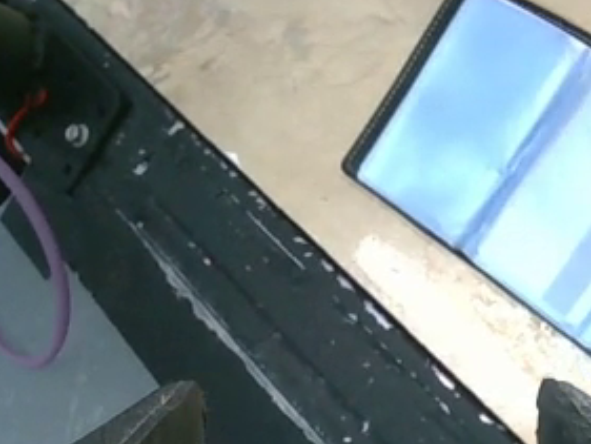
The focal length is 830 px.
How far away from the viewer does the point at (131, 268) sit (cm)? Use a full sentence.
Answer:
In this image, the depth of the point at (131, 268) is roughly 45.9 centimetres.
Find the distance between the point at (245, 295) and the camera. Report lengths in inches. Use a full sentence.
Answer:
Along the camera's viewing axis, the point at (245, 295) is 16.2 inches out.
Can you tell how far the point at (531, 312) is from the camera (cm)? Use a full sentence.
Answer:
From the lens, the point at (531, 312) is about 32.4 centimetres away.
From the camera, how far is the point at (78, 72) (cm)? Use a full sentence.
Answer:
Seen from the camera, the point at (78, 72) lies at a depth of 50.8 centimetres.
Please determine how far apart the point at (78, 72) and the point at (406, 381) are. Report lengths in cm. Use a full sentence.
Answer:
The 3D distance between the point at (78, 72) and the point at (406, 381) comes to 28.2 centimetres.
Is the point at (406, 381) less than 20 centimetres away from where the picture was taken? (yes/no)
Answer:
no
